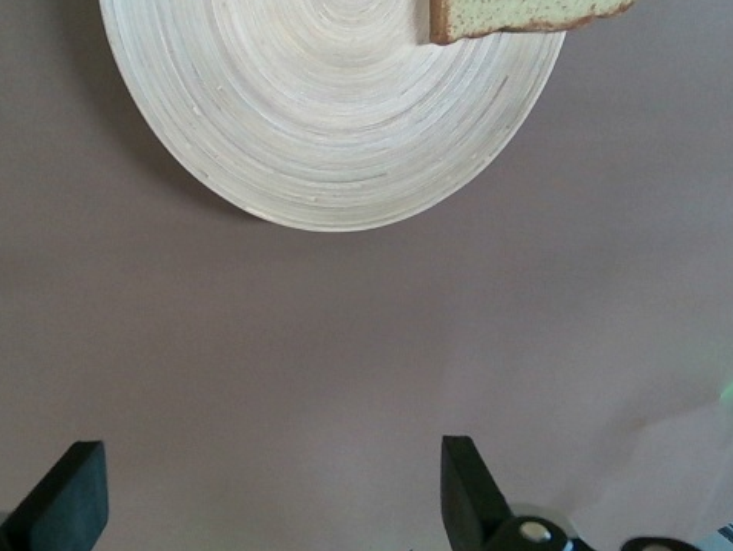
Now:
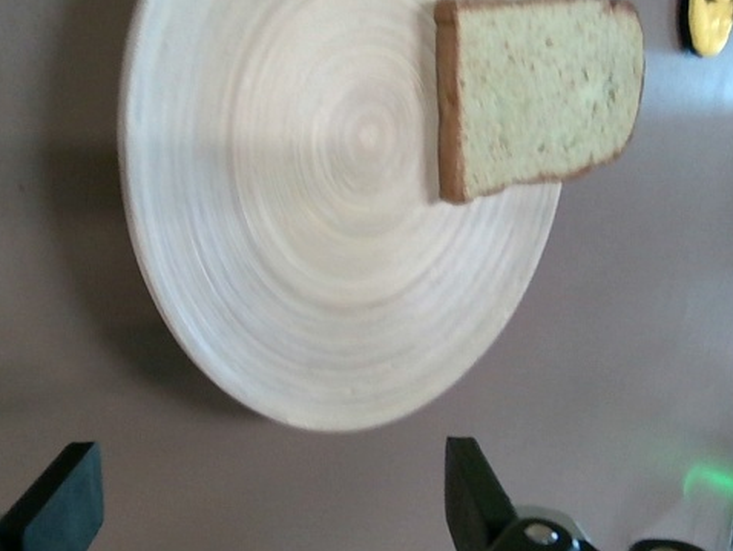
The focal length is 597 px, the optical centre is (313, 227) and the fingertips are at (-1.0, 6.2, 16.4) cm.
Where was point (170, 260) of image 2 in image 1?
[141, 55]
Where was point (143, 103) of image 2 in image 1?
out of view
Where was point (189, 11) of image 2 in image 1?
out of view
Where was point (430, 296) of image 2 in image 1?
[409, 132]
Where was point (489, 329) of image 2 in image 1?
[468, 170]
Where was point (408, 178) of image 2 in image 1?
[395, 16]
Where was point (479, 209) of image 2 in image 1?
[472, 54]
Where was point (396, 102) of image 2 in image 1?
out of view
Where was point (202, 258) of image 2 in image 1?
[173, 59]
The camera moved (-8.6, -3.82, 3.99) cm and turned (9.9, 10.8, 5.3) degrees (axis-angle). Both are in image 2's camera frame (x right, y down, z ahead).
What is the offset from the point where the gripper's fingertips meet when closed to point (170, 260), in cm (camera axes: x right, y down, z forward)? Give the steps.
Same point in image 1: (141, 55)
Lens distortion: small
Without the rotation = (141, 55) rotated by (-9.9, -10.8, -5.3) degrees = (7, 176)
Disparity in x = 7 − 170 = -163 px
Pixels from centre = 7 − 313 = -306 px
Depth = (focal length × move right − pixels from centre × move ahead) ÷ disparity = (597 × (-8.6) − (-306) × 3.99) ÷ (-163) = (-5134.2 − (-1220.94)) ÷ (-163) = -3913.26 ÷ (-163) = 24.0 cm
Right of the camera = (x − centre x) × depth ÷ focal length = (170 − 313) × 24.0 ÷ 597 = -5.7 cm
Down from the camera = (y − centre y) × depth ÷ focal length = (260 − 227) × 24.0 ÷ 597 = 1.3 cm
Offset = (right, down, depth) − fingertips = (-5.7, 1.3, 24.0) − (-1.0, 6.2, 16.4) = (-4.7, -4.9, 7.6) cm
Between the fingers? no
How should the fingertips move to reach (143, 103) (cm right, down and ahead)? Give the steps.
Same point in image 1: out of view, so can't triangulate
Depth by eye ≈ 21.4 cm
Right of the camera = (x − centre x) × depth ÷ focal length = (143 − 313) × 21.4 ÷ 597 = -6.1 cm
Down from the camera = (y − centre y) × depth ÷ focal length = (103 − 227) × 21.4 ÷ 597 = -4.4 cm
Offset = (right, down, depth) − fingertips = (-6.1, -4.4, 21.4) − (-1.0, 6.2, 16.4) = (-5.1, -10.6, 5.0) cm
Between the fingers? no
